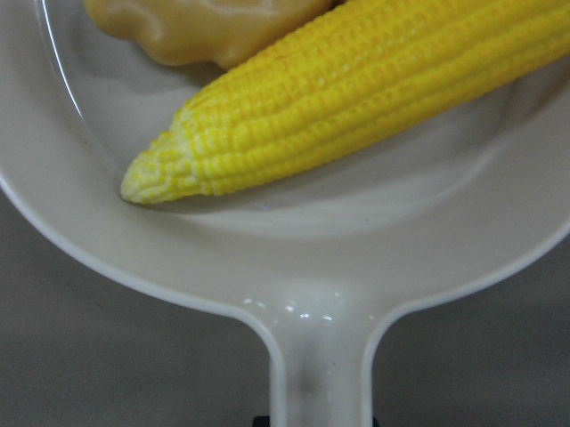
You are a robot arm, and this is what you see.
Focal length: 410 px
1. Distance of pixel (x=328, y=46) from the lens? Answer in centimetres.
It's about 13.7 centimetres away.
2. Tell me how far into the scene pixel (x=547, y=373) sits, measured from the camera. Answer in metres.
The camera is 0.217 metres from pixel (x=547, y=373).
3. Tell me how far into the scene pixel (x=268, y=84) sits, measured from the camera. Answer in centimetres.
About 13.9 centimetres from the camera.
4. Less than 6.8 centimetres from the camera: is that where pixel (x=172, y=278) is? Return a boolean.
false
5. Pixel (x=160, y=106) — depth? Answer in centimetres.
17.0 centimetres from the camera.
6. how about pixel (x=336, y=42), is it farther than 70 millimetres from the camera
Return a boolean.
true
